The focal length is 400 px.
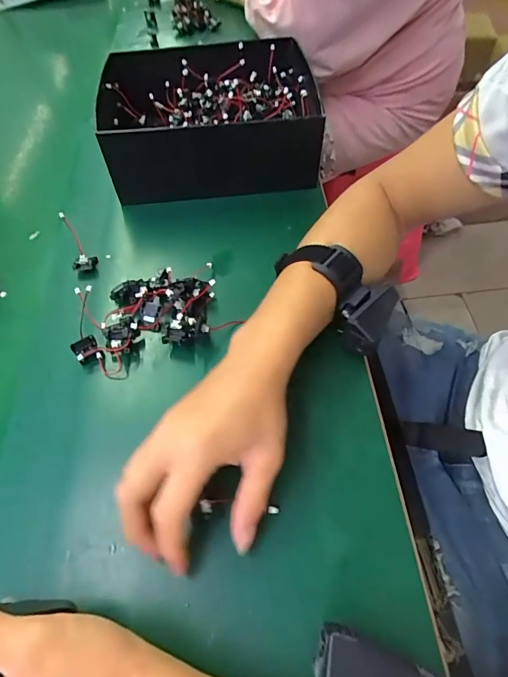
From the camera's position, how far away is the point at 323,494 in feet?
0.985

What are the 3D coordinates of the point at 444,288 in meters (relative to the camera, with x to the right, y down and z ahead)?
(0.592, -0.156, 1.238)

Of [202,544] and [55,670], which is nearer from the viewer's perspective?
[55,670]

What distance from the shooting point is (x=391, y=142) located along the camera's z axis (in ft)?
2.817

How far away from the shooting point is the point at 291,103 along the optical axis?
0.462 meters

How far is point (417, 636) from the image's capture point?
0.788 ft

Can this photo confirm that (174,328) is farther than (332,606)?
Yes

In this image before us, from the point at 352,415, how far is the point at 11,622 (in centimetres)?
25.7

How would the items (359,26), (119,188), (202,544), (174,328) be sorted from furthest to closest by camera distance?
(359,26), (119,188), (174,328), (202,544)

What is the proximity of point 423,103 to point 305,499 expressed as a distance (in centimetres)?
85.3

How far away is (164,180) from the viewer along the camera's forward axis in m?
0.442

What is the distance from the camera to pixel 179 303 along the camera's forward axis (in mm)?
367

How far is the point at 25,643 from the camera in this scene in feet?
0.597

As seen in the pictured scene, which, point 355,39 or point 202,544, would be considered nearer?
point 202,544

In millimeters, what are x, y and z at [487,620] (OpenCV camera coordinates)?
(195, 235, 333)

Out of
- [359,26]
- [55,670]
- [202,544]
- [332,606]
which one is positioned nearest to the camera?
[55,670]

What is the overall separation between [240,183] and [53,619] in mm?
420

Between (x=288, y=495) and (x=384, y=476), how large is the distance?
0.086 metres

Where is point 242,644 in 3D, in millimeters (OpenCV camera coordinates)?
(-7, 182, 238)

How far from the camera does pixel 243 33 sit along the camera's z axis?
807 millimetres

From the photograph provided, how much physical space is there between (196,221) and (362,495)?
32.4cm

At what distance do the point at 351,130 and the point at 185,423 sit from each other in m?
0.759

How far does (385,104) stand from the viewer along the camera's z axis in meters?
0.789
